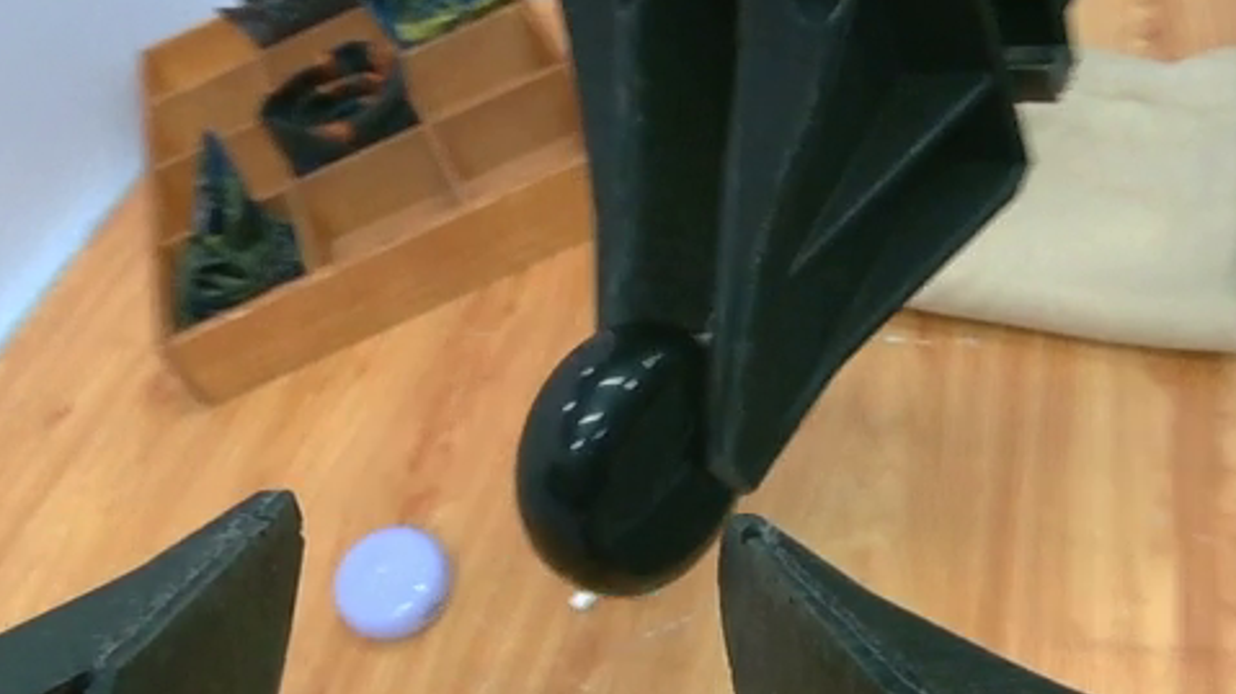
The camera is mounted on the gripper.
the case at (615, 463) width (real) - 3.2 cm
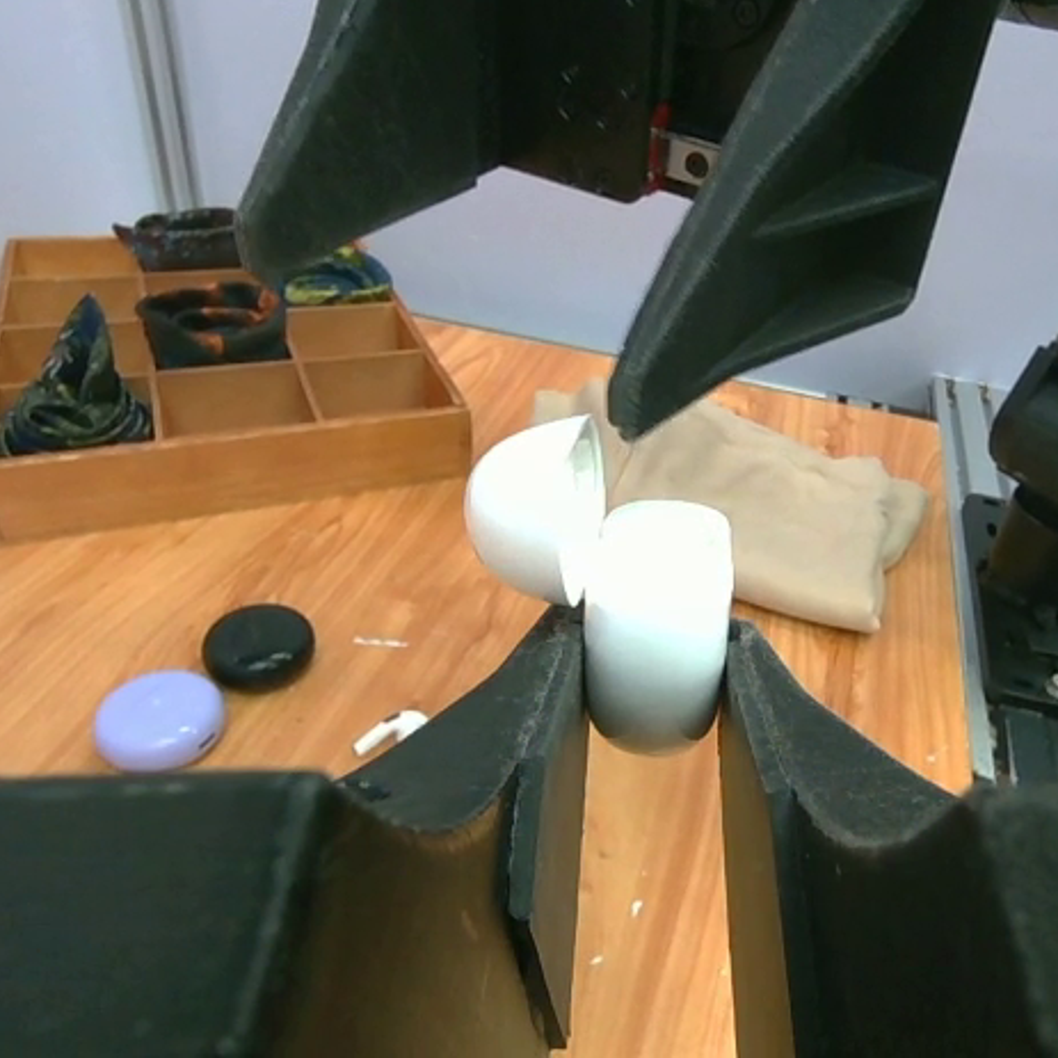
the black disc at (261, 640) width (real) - 4.8 cm
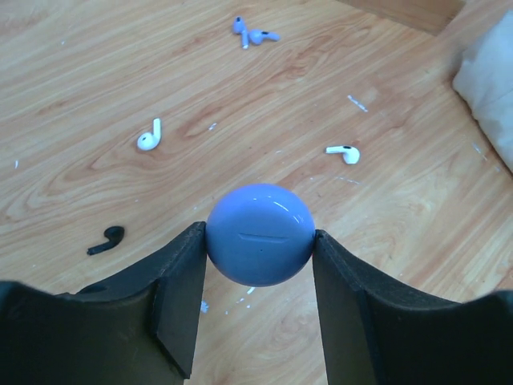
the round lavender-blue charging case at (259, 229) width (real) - 4.6 cm
